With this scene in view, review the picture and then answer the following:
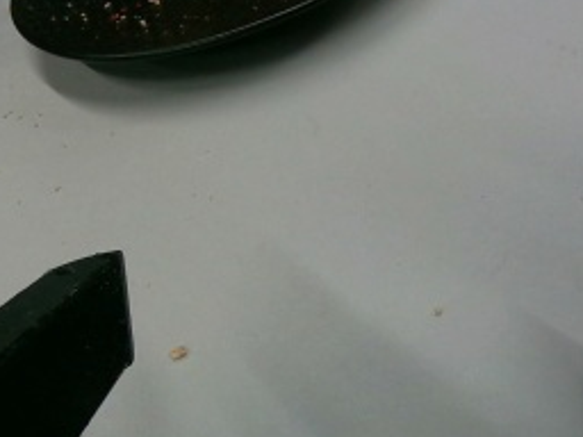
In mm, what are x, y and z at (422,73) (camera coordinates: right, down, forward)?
(47, -52, 174)

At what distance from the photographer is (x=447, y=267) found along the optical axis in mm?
128

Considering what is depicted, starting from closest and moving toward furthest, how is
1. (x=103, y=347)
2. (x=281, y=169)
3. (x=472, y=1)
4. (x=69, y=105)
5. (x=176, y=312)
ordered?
(x=103, y=347) → (x=176, y=312) → (x=281, y=169) → (x=472, y=1) → (x=69, y=105)

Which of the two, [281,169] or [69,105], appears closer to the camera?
[281,169]

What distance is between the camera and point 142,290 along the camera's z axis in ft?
0.493

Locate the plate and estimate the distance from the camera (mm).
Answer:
[185, 10], 219 mm

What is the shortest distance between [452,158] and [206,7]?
0.436 feet

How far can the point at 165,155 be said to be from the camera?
0.602 ft

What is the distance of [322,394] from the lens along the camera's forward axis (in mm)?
118

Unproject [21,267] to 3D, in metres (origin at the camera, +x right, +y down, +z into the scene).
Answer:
(-0.088, 0.016, 0.168)

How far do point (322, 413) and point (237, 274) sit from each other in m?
0.047

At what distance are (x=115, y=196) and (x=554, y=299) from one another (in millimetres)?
142

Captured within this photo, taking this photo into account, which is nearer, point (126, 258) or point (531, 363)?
point (531, 363)

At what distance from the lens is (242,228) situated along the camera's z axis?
0.506 ft

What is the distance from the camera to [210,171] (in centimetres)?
17.2

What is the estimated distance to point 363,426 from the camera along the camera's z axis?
111 mm

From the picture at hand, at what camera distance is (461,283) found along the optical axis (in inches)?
4.90

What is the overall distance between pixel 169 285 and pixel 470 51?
0.430 feet
